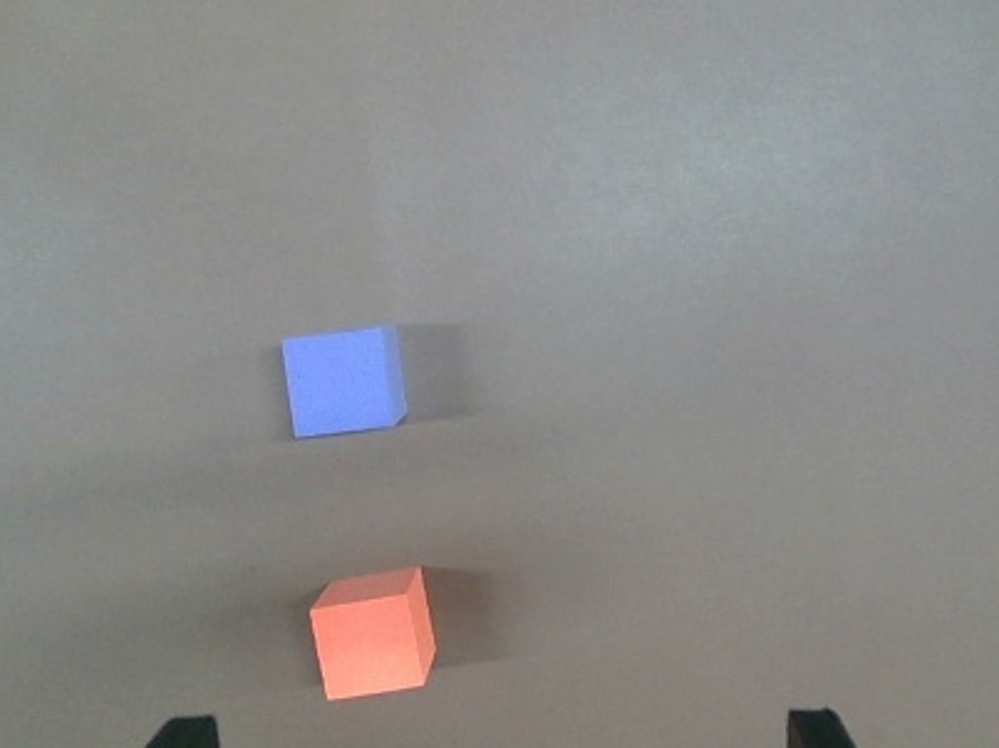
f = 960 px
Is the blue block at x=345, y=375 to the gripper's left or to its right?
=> left
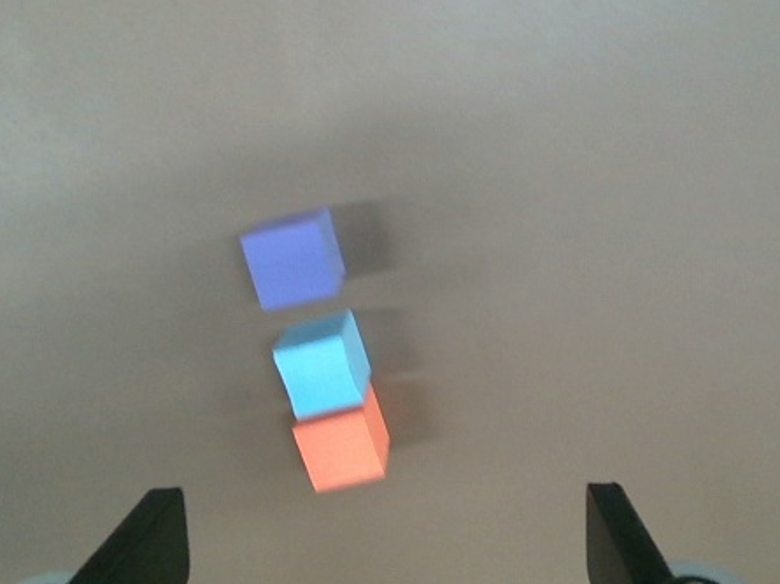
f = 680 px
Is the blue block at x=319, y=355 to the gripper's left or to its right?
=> left
